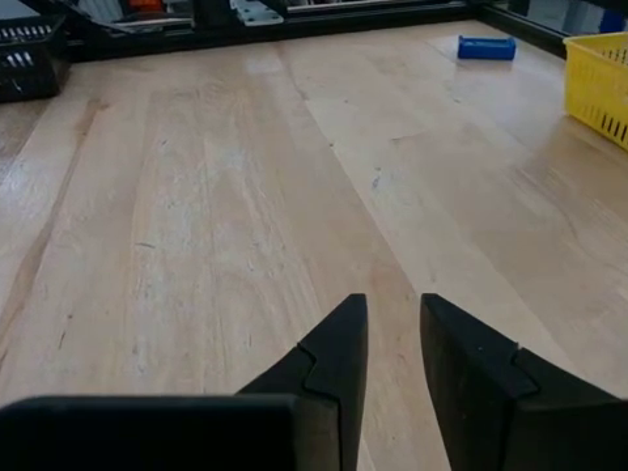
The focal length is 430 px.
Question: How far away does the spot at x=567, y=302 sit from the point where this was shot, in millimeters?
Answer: Seen from the camera, the spot at x=567, y=302 lies at a depth of 193 mm.

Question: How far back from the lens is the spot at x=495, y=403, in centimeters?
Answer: The spot at x=495, y=403 appears at a camera distance of 6.0 cm.

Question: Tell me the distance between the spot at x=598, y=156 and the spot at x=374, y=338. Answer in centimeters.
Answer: The actual distance between the spot at x=598, y=156 and the spot at x=374, y=338 is close to 23.0 cm.

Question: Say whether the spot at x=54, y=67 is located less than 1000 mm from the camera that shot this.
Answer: yes

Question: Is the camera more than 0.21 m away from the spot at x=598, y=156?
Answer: yes

